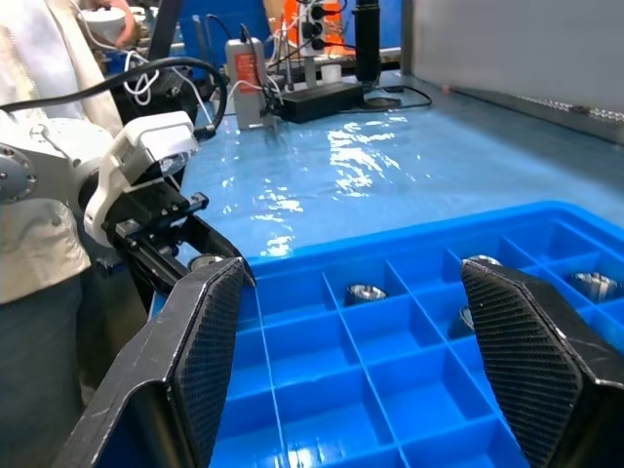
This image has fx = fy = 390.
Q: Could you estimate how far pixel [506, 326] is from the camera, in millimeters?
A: Close to 82 mm.
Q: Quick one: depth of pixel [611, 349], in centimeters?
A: It's 6.4 cm away.
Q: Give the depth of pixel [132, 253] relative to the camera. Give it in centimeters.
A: It's about 26.7 cm away.
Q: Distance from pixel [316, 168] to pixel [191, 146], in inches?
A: About 13.9 in.
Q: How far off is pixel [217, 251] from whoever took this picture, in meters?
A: The depth is 0.297 m.
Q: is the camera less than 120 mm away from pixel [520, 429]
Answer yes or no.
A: Yes
